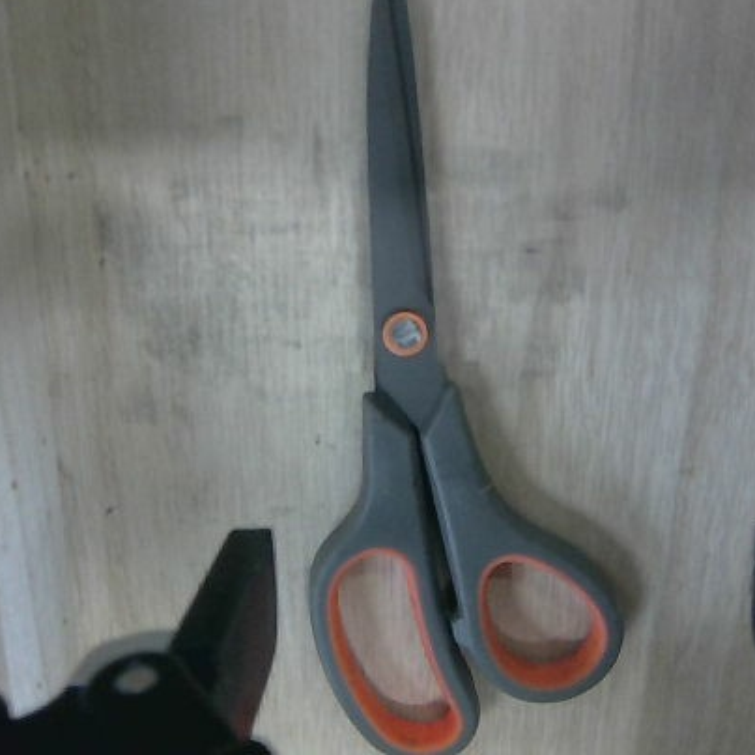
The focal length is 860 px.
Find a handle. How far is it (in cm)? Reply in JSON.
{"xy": [389, 522], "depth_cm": 21.4}
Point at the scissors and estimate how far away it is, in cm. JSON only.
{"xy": [430, 512], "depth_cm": 21.7}
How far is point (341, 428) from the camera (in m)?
0.216
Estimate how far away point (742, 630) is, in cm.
24.0
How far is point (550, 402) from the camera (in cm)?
21.7
